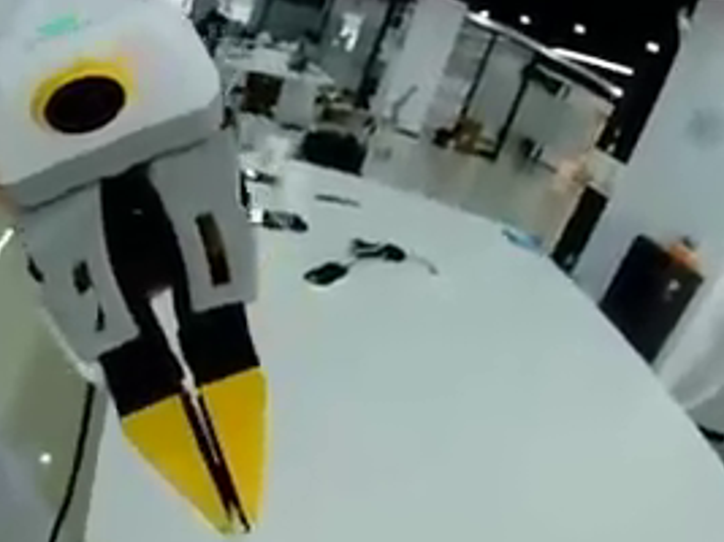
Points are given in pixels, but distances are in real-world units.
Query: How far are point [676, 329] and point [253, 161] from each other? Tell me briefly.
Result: Around 2.12 m, point to point.
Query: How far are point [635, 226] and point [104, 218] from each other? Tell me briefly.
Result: Around 3.25 m, point to point.
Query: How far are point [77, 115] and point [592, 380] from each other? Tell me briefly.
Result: Around 1.12 m, point to point.
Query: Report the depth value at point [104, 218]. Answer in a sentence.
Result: It's 0.17 m away.
